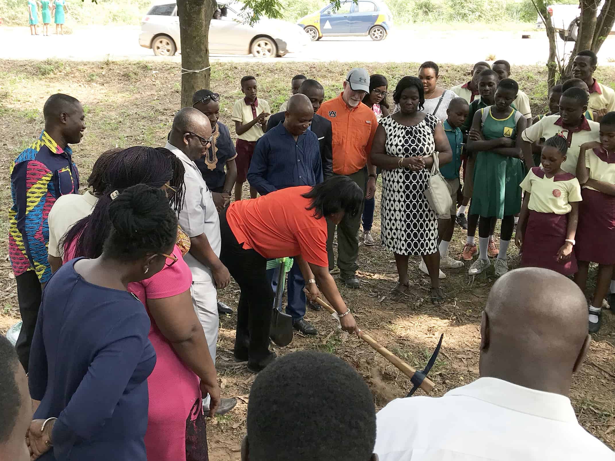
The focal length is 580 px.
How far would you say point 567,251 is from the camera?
15.4 ft

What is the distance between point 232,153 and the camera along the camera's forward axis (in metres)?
5.79

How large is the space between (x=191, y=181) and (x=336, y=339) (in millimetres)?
2218

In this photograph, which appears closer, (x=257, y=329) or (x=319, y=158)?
(x=257, y=329)

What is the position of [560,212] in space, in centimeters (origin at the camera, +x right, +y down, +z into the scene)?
(209, -15, 473)

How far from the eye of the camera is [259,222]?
3974 mm

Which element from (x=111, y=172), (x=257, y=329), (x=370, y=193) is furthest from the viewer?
(x=370, y=193)

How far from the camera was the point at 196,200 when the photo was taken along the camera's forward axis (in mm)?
3384

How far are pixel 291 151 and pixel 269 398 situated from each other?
3.95 meters

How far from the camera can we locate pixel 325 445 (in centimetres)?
123

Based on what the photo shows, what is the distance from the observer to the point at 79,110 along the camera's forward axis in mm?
3830

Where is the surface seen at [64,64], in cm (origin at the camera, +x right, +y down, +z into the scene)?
(-521, -355, 1267)

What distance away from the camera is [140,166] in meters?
2.79

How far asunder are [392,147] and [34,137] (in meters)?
6.86

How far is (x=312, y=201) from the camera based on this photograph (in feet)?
12.5

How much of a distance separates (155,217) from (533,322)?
1313 millimetres

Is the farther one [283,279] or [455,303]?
[455,303]

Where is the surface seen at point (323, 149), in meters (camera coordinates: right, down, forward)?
(0.15, -0.79, 5.65)

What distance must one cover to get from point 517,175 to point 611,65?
8.14m

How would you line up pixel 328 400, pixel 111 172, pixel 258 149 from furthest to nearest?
pixel 258 149
pixel 111 172
pixel 328 400

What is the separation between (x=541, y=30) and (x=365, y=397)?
20574mm

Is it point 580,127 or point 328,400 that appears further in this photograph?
point 580,127

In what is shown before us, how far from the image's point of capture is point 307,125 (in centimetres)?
499
